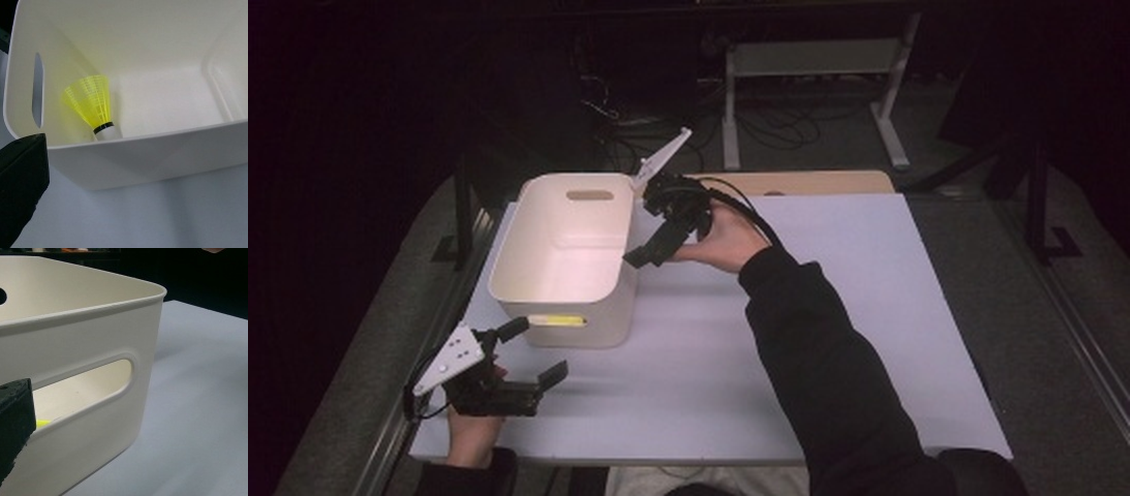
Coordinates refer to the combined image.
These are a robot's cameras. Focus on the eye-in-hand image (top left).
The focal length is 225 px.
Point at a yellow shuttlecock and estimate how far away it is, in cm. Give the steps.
Pixel: (92, 105)
Edge pixels: (82, 78), (95, 135)
Size in the image = sqrt((95 - 82)^2 + (135 - 78)^2) = 58 px
Actual size: about 7.0 cm
Distance = focal length * actual size / size in the image = 225 * 7.0 / 58 = 27.2 cm
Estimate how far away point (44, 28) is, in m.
0.235
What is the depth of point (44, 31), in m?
0.235
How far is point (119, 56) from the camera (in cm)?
31.2
